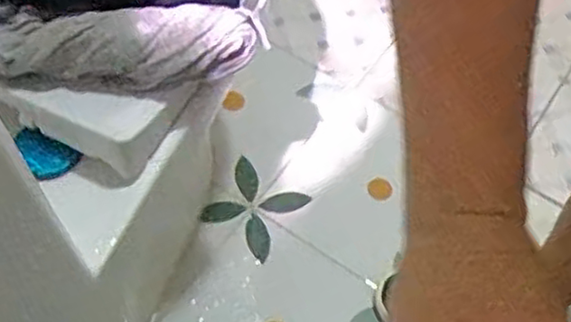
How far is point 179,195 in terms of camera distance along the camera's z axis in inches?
42.63

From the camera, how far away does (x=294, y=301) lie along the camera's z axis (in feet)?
3.382

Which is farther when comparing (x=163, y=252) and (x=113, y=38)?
(x=163, y=252)

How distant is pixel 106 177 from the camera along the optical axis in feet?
2.164

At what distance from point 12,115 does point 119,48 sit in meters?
0.131

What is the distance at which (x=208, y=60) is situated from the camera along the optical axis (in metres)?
0.655

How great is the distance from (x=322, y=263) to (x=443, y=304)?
2.470 ft

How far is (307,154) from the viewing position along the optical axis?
3.822ft

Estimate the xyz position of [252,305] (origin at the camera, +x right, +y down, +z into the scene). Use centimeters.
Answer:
(-4.9, 21.3, 102.2)

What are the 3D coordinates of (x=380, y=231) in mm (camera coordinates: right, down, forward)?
(149, 110, 1094)

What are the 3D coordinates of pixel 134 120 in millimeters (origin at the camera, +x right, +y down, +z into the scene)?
(-143, -38, 655)

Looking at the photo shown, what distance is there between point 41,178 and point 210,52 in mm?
206

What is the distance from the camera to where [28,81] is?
64.4 centimetres

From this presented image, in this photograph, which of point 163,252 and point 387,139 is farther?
point 387,139

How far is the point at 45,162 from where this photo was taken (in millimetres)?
670

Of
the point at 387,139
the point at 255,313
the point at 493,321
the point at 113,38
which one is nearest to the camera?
the point at 493,321

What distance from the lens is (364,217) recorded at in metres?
1.107

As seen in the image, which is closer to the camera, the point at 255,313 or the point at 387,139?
the point at 255,313

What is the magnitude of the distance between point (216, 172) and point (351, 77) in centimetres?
32.0

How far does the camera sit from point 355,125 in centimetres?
119.7

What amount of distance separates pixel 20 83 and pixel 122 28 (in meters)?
0.111

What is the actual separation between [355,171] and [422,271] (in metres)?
0.819

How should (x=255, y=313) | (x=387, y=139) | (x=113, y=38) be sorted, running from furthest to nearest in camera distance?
(x=387, y=139), (x=255, y=313), (x=113, y=38)
